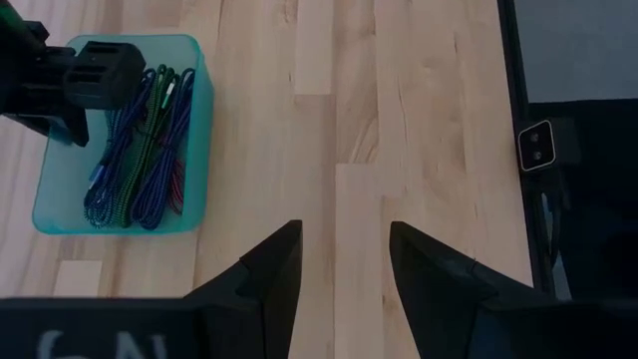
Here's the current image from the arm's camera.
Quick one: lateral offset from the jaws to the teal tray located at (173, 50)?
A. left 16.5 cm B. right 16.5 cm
A.
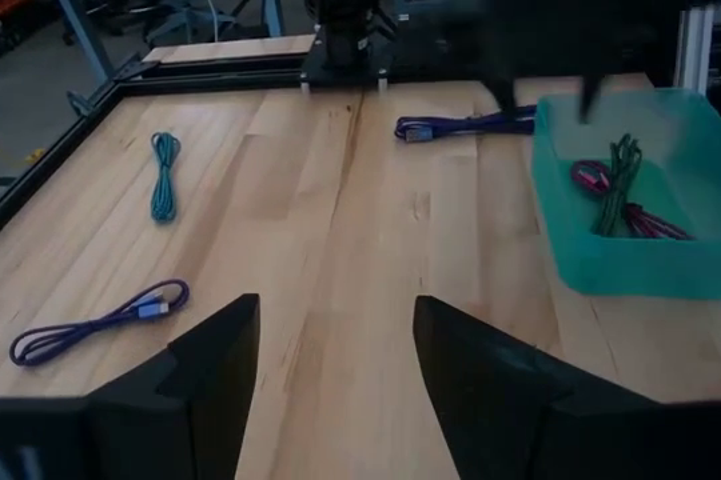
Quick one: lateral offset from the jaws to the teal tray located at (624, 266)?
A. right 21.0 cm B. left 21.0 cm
A.
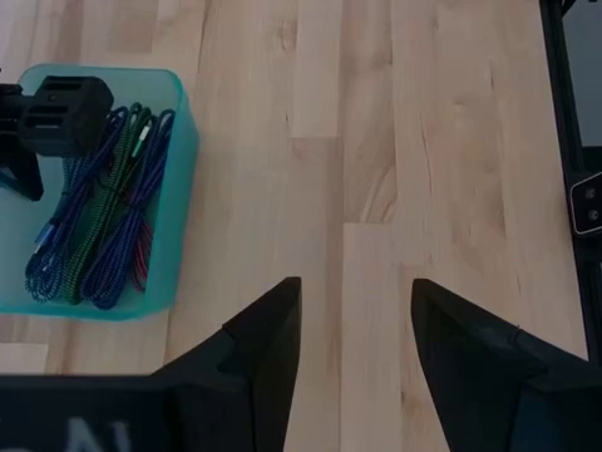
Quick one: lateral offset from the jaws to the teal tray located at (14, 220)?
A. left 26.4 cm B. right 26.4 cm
A.
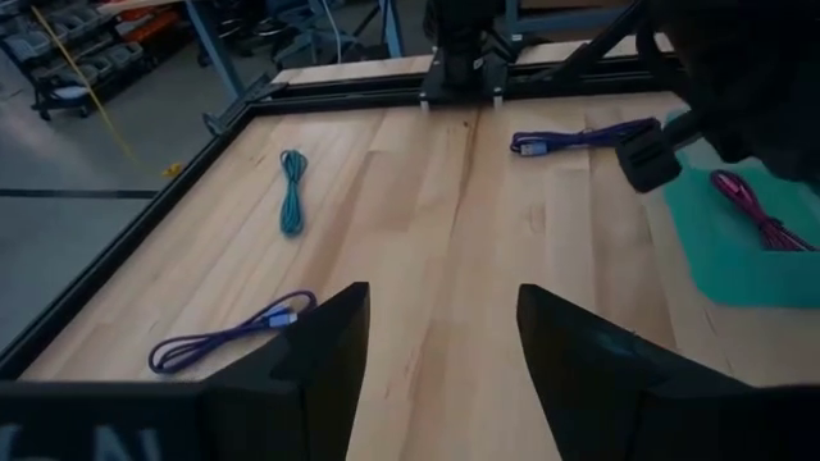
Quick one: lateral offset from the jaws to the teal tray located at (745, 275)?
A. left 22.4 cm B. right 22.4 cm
B.
